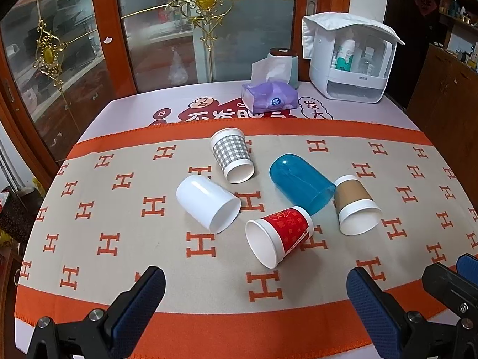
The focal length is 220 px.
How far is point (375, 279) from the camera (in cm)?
29.4
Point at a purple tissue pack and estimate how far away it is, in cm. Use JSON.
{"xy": [269, 96], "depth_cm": 52.3}
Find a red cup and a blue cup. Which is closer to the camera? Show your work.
Red cup: pixel (272, 236), depth ≈ 26.6 cm
Blue cup: pixel (308, 190), depth ≈ 32.4 cm
Compare the depths: 26.6 < 32.4
Closer: red cup
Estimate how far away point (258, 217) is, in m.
0.36
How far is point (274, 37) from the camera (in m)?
0.61
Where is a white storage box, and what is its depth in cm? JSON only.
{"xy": [322, 29], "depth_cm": 46.7}
